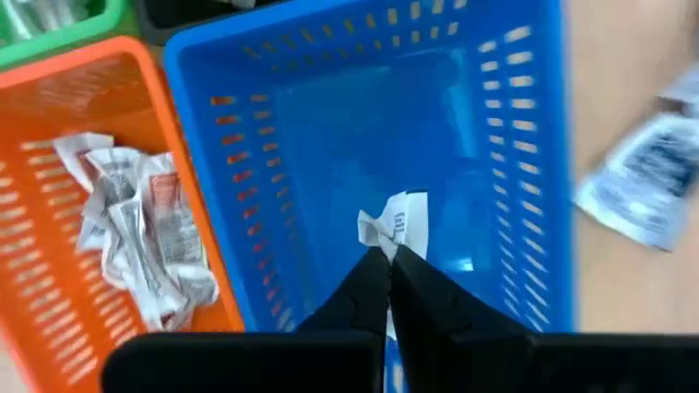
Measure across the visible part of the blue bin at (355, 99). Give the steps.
Actual size ≈ 11.4 cm
Opposite edges: (194, 165), (567, 165)
Size in pixels = 567 − 194 = 373 px
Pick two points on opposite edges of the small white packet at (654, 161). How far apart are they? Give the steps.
Actual size ≈ 5.1 cm
Opposite edges: (620, 231), (678, 116)
Size in pixels = √((678 − 620)² + (231 − 116)²) = 129 px
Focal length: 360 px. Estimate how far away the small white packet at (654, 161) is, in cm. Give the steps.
Distance from the camera = focal length × actual size / size in pixels = 360 × 5.1 / 129 = 14.2 cm
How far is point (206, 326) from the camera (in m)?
0.199
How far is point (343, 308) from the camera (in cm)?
6.6
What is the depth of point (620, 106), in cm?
14.3
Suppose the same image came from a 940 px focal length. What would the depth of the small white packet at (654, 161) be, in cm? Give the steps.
Distance from the camera = focal length × actual size / size in pixels = 940 × 5.1 / 129 = 37.2 cm
